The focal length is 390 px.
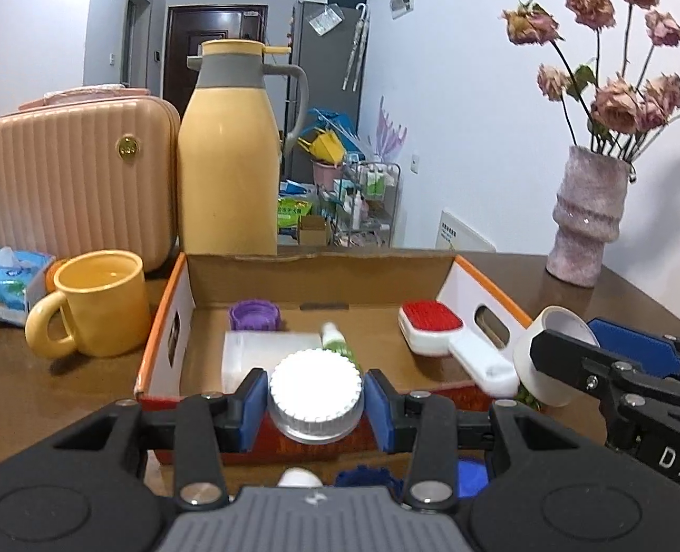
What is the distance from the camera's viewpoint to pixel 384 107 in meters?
2.32

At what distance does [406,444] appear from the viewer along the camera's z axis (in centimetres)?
9.9

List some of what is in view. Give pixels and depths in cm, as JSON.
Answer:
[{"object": "cardboard box", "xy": [483, 294], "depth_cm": 41.2}, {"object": "tabletop", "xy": [3, 405], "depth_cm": 23.8}, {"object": "white cap", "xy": [315, 394], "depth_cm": 13.5}]

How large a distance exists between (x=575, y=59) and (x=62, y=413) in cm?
123.0

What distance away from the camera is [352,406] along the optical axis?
132 mm

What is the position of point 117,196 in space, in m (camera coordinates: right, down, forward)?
(-0.269, -0.099, 0.418)

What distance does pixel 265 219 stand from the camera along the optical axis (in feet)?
1.66

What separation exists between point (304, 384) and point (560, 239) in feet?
2.13

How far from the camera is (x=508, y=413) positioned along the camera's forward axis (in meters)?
0.09

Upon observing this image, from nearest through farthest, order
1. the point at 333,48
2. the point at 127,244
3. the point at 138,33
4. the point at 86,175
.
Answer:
1. the point at 86,175
2. the point at 127,244
3. the point at 333,48
4. the point at 138,33

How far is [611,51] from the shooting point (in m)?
0.65

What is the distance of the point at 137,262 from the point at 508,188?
114.0 cm

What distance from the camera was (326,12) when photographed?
8.109 ft

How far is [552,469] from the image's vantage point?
0.06 metres

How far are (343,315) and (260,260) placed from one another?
11.3cm

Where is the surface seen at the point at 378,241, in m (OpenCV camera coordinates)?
(0.222, -0.197, 2.243)

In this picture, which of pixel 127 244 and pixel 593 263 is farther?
pixel 593 263

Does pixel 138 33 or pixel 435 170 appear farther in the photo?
pixel 138 33
